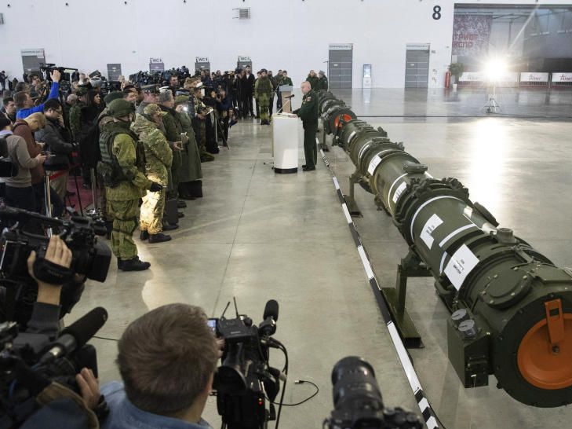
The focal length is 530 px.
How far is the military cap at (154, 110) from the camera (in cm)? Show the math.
Edges: (143, 110), (161, 110)
True size ≈ 20.8 cm
Size in pixels = 161 - 143 = 18 px
Distance = focal length · true size / size in pixels = 530 · 20.8 / 18 = 612.4 cm
